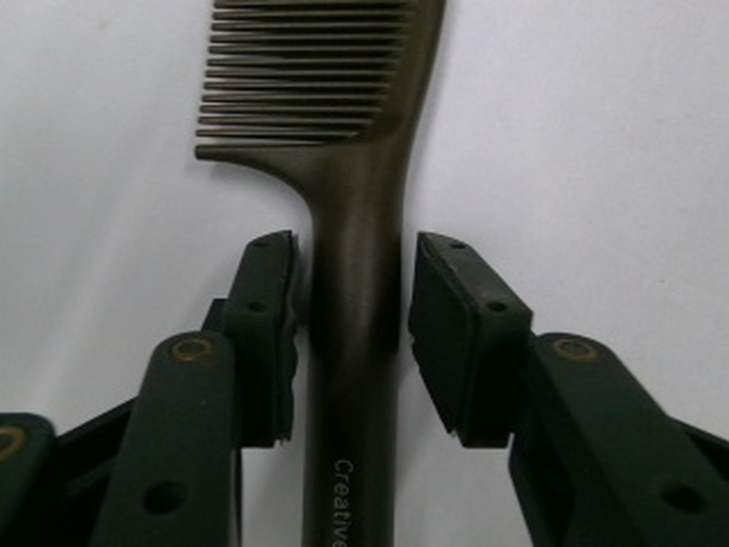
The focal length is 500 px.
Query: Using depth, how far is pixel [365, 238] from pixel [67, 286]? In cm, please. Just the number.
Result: 7.1
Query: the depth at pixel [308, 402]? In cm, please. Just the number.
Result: 9.4
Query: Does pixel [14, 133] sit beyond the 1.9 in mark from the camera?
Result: Yes.
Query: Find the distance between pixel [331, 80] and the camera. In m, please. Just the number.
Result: 0.096
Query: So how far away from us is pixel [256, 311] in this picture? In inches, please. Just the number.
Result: 3.0
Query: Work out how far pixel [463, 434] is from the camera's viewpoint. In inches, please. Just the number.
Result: 3.2
